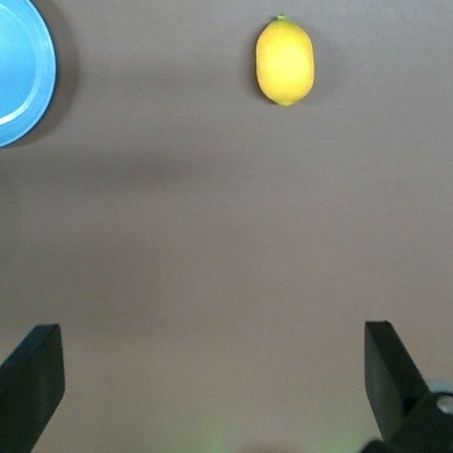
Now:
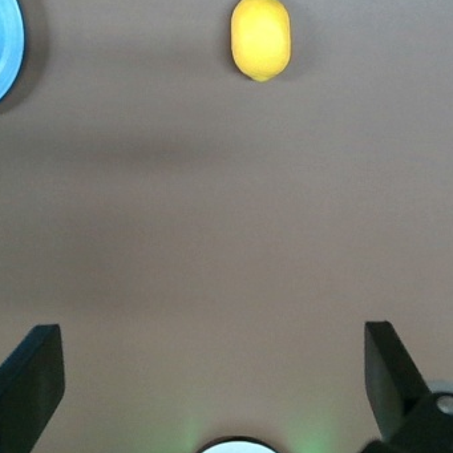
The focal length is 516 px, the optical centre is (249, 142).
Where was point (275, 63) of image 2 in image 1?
[300, 88]
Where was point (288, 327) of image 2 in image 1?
[314, 346]
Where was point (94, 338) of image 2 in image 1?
[121, 361]
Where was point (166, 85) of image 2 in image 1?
[192, 111]
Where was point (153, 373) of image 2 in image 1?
[180, 396]
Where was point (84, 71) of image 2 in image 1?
[112, 98]
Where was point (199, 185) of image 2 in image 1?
[225, 207]
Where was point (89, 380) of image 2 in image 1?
[116, 404]
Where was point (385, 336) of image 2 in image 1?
on the gripper
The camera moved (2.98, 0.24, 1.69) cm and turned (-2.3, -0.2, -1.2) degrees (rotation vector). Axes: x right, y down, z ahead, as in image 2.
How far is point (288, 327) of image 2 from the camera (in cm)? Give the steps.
Same point in image 1: (314, 346)
Lens distortion: small
Without the rotation = (314, 346) rotated by (2.3, 0.2, 1.2) degrees = (311, 324)
Disparity in x = 311 - 288 = 23 px
Pixels from centre = 311 - 249 = 62 px
Depth = (focal length * move right - pixels from centre * move ahead) / disparity = (516 * 2.98 - 62 * 1.69) / 23 = (1537.68 - 104.78) / 23 = 1432.9 / 23 = 62.3 cm
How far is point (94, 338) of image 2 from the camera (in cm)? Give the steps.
Same point in image 1: (121, 361)
Lens distortion: small
Without the rotation = (121, 361) rotated by (2.3, 0.2, 1.2) degrees = (121, 334)
Disparity in x = 121 - 94 = 27 px
Pixels from centre = 121 - 249 = -128 px
Depth = (focal length * move right - pixels from centre * move ahead) / disparity = (516 * 2.98 - (-128) * 1.69) / 27 = (1537.68 - (-216.32)) / 27 = 1754 / 27 = 65.0 cm
